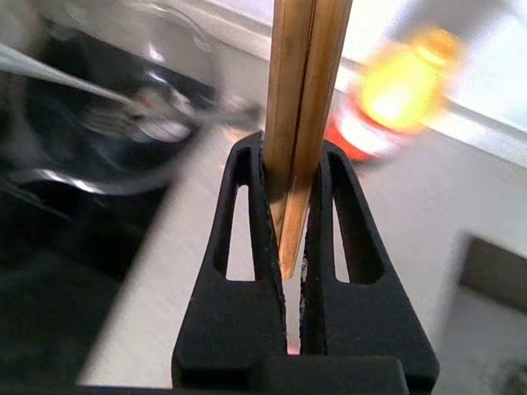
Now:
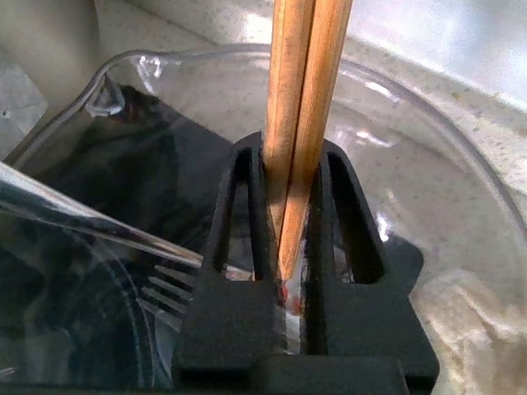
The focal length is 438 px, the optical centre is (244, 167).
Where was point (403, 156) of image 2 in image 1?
[199, 61]
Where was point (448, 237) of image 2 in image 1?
[221, 96]
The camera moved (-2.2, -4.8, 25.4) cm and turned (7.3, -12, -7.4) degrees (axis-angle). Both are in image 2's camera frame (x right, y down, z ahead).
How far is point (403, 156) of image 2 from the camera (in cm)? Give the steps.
Same point in image 1: (199, 61)
Lens distortion: small
With the camera's turn undone = (199, 61) rotated by (-7.3, 12, 7.4) degrees = (301, 119)
Disparity in x = 301 − 403 = -102 px
Pixels from centre = 301 − 244 = 57 px
Depth = (focal length × move right − pixels from centre × move ahead) / disparity = (438 × (-2.2) − 57 × 25.4) / (-102) = (-963.6 − 1447.8) / (-102) = -2411.4 / (-102) = 23.6 cm
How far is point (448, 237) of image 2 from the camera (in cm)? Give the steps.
Same point in image 1: (221, 96)
Lens distortion: small
With the camera's turn undone = (221, 96) rotated by (-7.3, 12, 7.4) degrees = (319, 156)
Disparity in x = 319 − 448 = -129 px
Pixels from centre = 319 − 244 = 75 px
Depth = (focal length × move right − pixels from centre × move ahead) / disparity = (438 × (-2.2) − 75 × 25.4) / (-129) = (-963.6 − 1905) / (-129) = -2868.6 / (-129) = 22.2 cm
